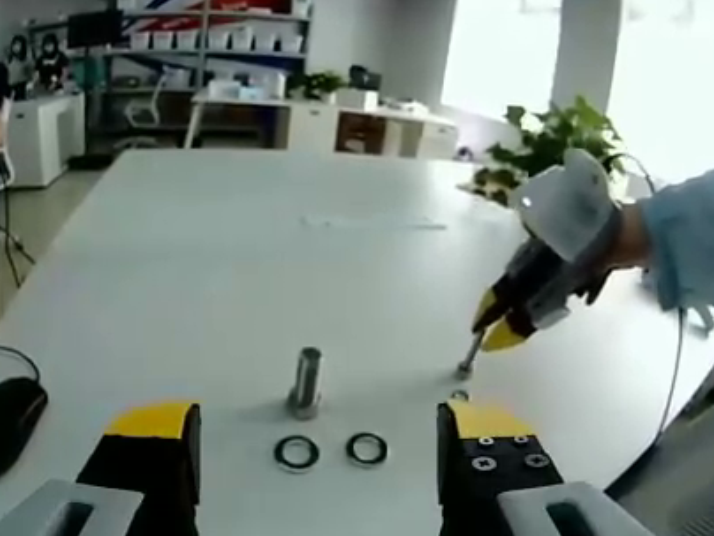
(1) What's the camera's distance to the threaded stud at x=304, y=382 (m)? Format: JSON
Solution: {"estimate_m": 0.29}
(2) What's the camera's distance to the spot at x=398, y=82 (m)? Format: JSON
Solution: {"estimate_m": 5.12}
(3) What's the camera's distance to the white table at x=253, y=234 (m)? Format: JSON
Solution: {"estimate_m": 0.59}
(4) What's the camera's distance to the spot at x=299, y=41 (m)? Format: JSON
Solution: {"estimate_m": 4.69}
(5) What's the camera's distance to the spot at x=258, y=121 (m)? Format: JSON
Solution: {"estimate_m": 4.32}
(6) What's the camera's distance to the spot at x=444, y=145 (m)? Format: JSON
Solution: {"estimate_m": 3.32}
